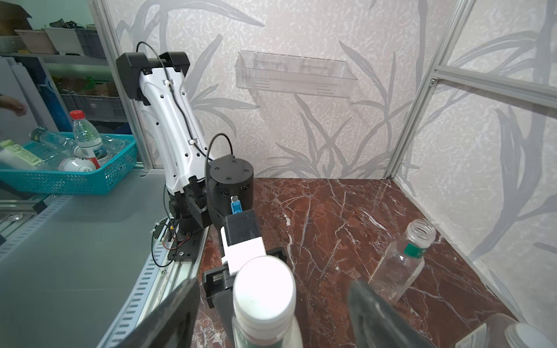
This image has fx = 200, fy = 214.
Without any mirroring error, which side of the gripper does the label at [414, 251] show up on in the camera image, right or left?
right
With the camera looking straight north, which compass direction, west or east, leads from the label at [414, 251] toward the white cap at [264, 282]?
west
